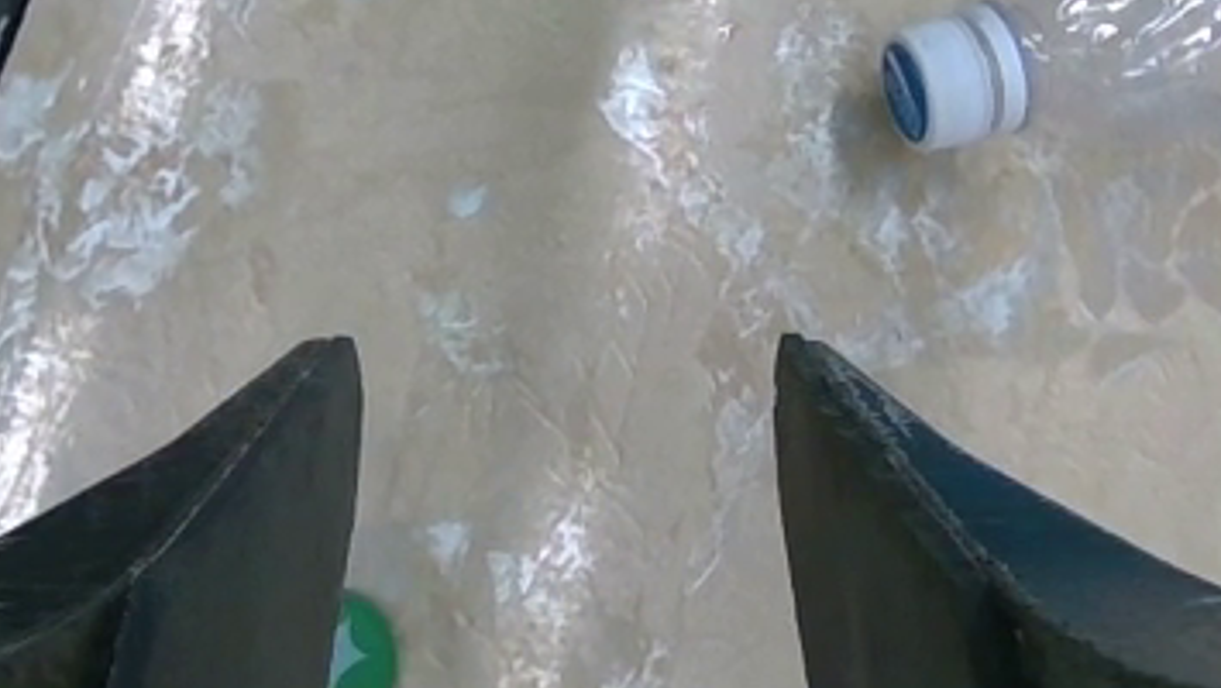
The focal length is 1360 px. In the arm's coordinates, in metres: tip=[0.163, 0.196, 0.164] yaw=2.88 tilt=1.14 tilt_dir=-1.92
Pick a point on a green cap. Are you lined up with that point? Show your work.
Green cap: at (362, 655)
Spot straight below the gripper: (431, 469)
Offset right in the image: about -0.014 m
Offset up in the image: about -0.038 m
Image right, in the arm's axes = (cos(yaw), sin(yaw)) = (cos(2.88), sin(2.88)) = (-0.966, 0.259)
Image up, in the arm's axes = (-sin(yaw), cos(yaw)) = (-0.259, -0.966)
Move = offset right * image right + offset up * image up = -0.014 * (-0.966, 0.259) + (-0.038) * (-0.259, -0.966) = (0.023, 0.033) m
Goal = tip + move = (0.163, 0.196) + (0.023, 0.033) = (0.186, 0.229) m
Length of the move = sqrt(0.023^2 + 0.033^2) = 0.040 m
Lined up (within 0.02 m)? 0.040 >= 0.02, so no
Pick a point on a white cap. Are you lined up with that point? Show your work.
White cap: at (957, 87)
Spot straight below the gripper: (431, 469)
Offset right in the image: about 0.113 m
Offset up in the image: about 0.084 m
Image right, in the arm's axes = (cos(yaw), sin(yaw)) = (cos(2.88), sin(2.88)) = (-0.966, 0.259)
Image up, in the arm's axes = (-sin(yaw), cos(yaw)) = (-0.259, -0.966)
Move = offset right * image right + offset up * image up = 0.113 * (-0.966, 0.259) + 0.084 * (-0.259, -0.966) = (-0.131, -0.052) m
Goal = tip + move = (0.163, 0.196) + (-0.131, -0.052) = (0.032, 0.144) m
Length of the move = sqrt((-0.131)^2 + (-0.052)^2) = 0.141 m
Lined up (within 0.02 m)? 0.141 >= 0.02, so no
